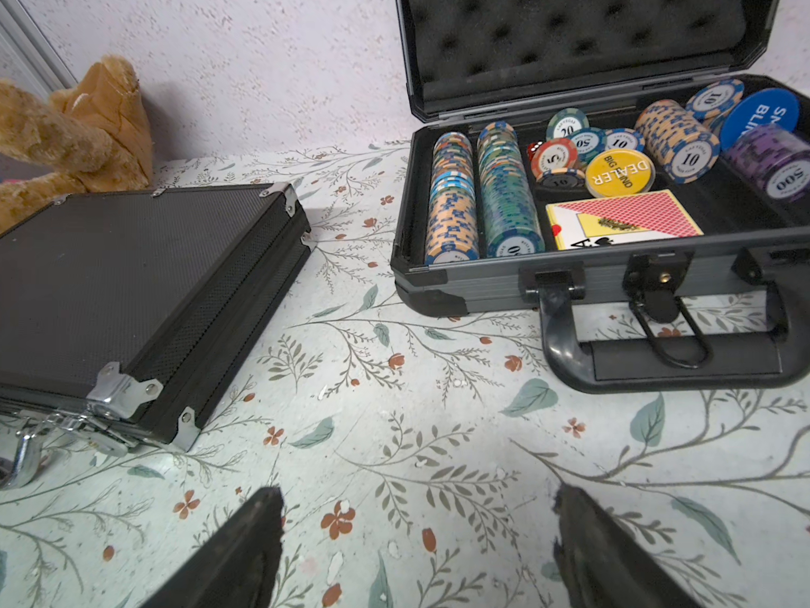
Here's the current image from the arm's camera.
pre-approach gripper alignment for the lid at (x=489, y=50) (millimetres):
right by 65, then up by 143
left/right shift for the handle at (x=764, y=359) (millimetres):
right by 175
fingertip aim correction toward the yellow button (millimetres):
right by 161, then up by 51
